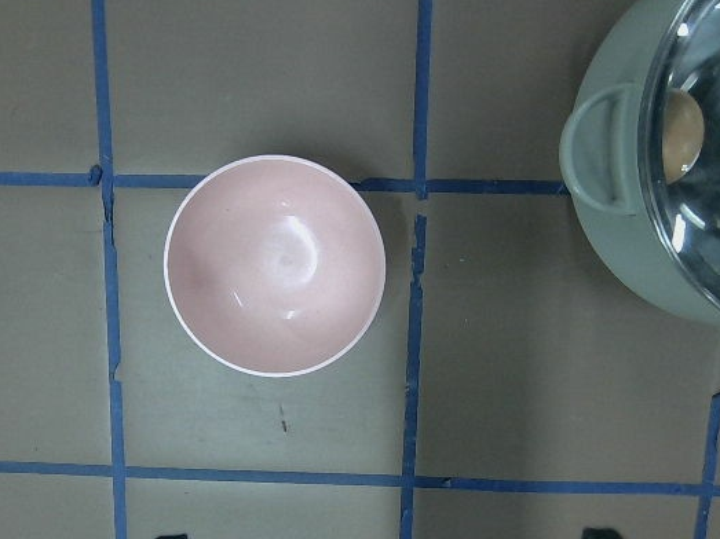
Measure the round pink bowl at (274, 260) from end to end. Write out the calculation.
Physical span ≈ 14.7 cm
Edge pixels: (274, 156), (274, 376)
Span in the image = 376 − 156 = 220 px
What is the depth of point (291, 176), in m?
0.440
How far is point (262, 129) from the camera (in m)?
0.475
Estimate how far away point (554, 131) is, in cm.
46.6
